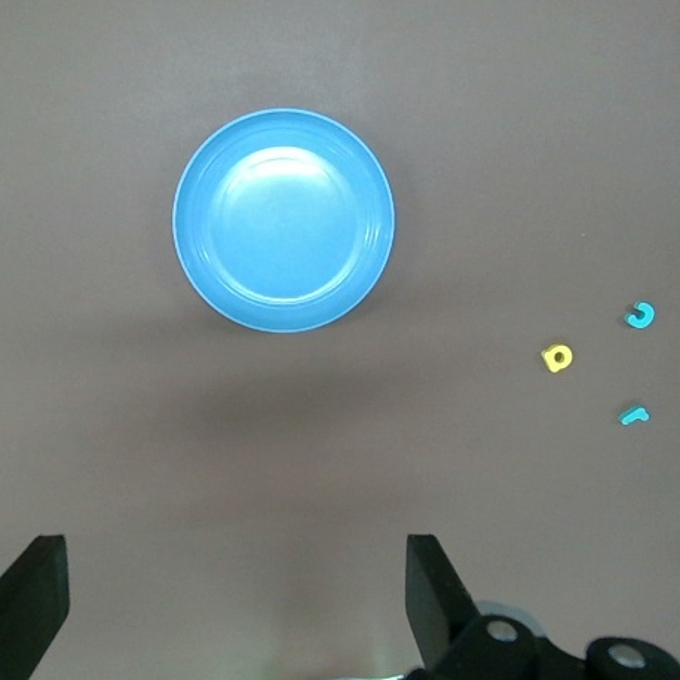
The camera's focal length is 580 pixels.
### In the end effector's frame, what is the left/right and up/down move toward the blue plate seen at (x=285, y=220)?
2.0 cm right and 13.1 cm up.

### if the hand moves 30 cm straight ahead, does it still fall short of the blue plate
Yes.

